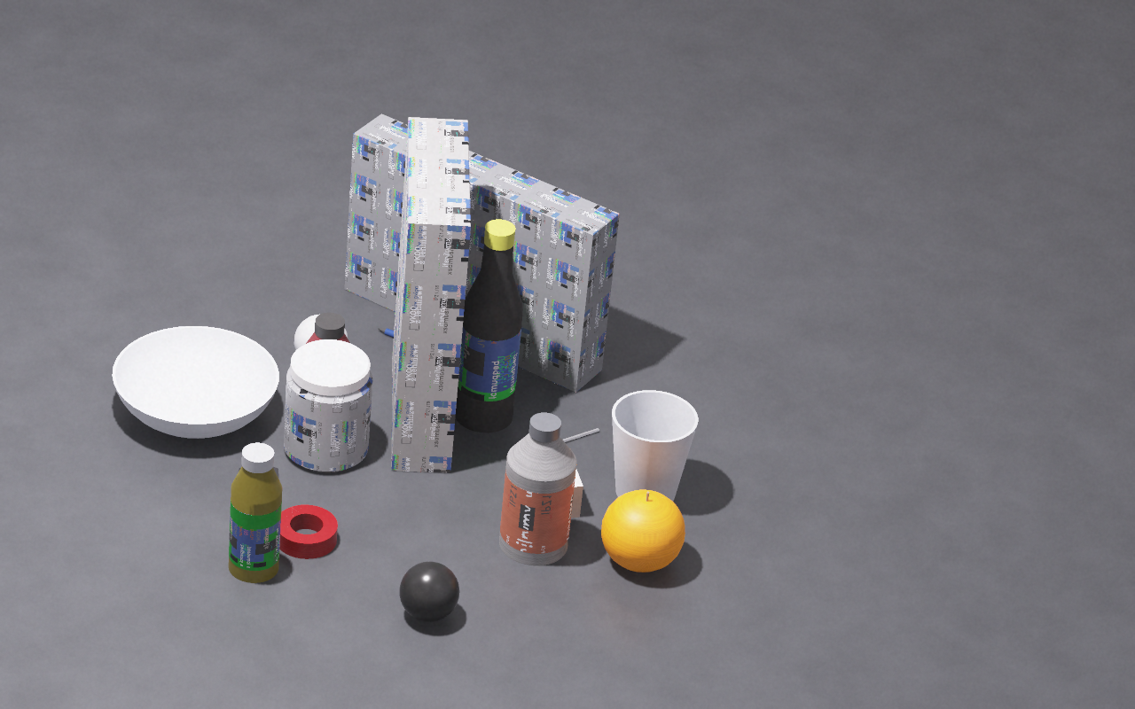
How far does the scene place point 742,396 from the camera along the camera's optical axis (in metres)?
3.500

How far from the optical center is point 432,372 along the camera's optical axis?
3278mm

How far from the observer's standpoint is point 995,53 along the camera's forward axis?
4127 millimetres

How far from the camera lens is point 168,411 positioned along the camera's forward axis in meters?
3.388

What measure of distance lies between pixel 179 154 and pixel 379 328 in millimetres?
397

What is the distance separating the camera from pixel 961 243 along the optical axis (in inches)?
148.58

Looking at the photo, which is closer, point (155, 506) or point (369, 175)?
point (155, 506)

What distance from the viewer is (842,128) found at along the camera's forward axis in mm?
3954

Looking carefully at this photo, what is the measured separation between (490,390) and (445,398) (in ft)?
0.310

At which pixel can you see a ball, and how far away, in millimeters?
(429,591), 3128 millimeters

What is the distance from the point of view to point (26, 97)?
385.6 cm

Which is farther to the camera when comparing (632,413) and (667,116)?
(667,116)

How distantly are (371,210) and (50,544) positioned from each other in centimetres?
53.9

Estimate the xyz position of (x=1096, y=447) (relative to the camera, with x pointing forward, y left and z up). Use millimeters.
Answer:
(3480, -549, -97)

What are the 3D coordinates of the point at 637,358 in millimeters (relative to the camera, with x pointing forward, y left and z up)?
(3540, -74, -4)

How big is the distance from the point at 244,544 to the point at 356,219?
0.500 m

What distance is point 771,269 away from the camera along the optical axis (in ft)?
12.132

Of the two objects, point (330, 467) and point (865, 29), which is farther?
point (865, 29)
